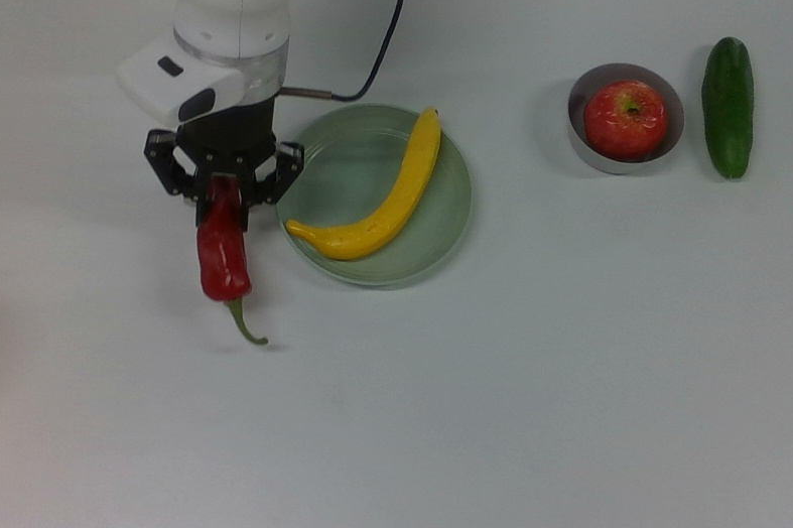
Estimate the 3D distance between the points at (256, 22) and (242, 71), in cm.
4.1
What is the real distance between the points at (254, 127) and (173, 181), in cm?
11.2
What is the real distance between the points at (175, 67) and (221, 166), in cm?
13.9
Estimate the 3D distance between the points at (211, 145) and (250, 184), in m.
0.07
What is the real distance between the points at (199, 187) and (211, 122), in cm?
10.4
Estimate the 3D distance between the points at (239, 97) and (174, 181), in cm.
14.6
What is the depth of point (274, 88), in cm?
69.8
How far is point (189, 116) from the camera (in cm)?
65.8
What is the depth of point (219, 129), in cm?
71.1
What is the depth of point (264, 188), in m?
0.81
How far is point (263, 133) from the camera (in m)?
0.74
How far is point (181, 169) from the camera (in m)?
0.80
